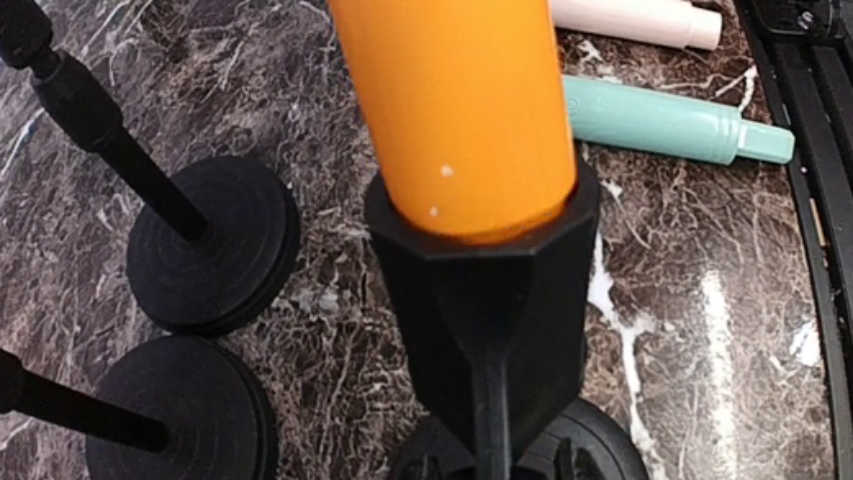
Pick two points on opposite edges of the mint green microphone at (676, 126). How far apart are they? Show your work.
True span ≈ 3.0 cm
Edges: (671, 154), (682, 97)
Span in pixels = √((682 - 671)² + (154 - 97)²) = 58 px
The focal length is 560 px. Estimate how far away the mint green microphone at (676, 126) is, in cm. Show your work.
Depth = focal length × true span / span in pixels = 560 × 3.0 / 58 = 29.0 cm
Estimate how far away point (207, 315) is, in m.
0.253
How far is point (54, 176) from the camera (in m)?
0.334
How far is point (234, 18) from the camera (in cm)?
40.2
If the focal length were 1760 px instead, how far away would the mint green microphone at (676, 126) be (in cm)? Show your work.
Depth = focal length × true span / span in pixels = 1760 × 3.0 / 58 = 91.0 cm
